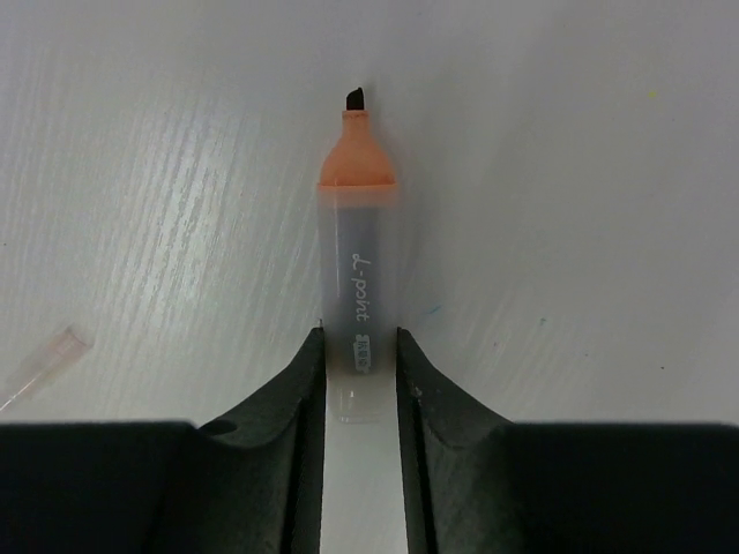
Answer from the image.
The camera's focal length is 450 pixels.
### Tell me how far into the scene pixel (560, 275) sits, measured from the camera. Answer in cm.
about 15.0 cm

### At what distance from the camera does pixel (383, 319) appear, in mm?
about 140 mm

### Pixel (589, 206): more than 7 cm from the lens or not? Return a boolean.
true

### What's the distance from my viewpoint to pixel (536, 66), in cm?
about 13.0 cm

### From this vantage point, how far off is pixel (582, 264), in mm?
about 149 mm

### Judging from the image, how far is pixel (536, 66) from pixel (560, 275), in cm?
about 6.6 cm

